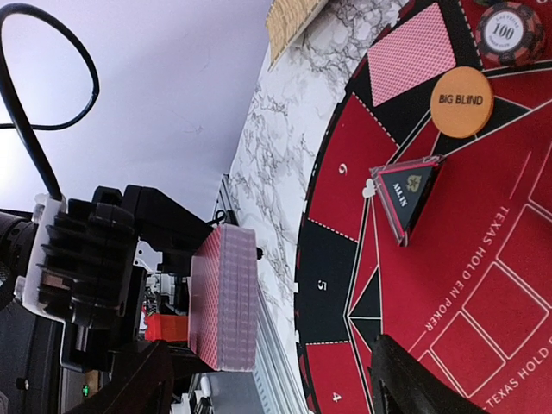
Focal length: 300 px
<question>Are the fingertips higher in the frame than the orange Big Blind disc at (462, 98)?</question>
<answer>No.</answer>
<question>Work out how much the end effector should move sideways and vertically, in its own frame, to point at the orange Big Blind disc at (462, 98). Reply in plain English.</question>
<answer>You'd move 12.2 centimeters to the right and 8.1 centimeters up.</answer>
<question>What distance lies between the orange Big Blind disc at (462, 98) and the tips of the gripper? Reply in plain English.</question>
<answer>Distance is 18.0 centimeters.</answer>
